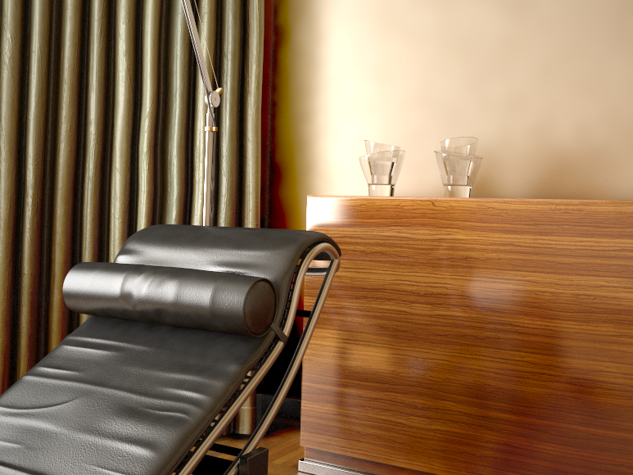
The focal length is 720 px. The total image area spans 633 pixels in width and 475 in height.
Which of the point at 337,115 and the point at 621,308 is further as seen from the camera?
the point at 337,115

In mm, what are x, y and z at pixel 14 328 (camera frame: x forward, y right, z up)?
(2642, -1066, -319)

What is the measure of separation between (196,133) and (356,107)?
62 centimetres

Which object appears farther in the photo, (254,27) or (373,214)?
(254,27)

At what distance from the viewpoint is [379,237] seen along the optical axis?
2.23 metres

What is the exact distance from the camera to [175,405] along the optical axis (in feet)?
4.94

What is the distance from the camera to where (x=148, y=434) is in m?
1.45

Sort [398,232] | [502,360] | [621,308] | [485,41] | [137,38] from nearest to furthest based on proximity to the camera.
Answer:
[621,308], [502,360], [398,232], [485,41], [137,38]

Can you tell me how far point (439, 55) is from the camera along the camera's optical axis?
101 inches

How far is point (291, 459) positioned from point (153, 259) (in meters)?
0.99

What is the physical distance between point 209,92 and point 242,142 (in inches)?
21.6

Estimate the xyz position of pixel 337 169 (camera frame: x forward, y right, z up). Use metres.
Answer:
(2.81, 0.08, 0.27)

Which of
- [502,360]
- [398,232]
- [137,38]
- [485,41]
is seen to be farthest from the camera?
[137,38]

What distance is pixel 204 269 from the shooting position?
1.80 metres

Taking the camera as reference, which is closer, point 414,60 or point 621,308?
point 621,308

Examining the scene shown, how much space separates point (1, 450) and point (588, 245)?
1.47 metres

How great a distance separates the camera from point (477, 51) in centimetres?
250

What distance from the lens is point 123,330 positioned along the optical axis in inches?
71.1

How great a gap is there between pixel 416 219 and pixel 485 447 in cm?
68

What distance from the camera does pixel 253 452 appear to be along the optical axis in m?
1.56

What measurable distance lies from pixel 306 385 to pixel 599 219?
1.06 m

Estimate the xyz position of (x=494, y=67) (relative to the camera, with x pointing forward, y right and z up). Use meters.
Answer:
(2.47, 0.62, 0.59)

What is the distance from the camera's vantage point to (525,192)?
2.43 m
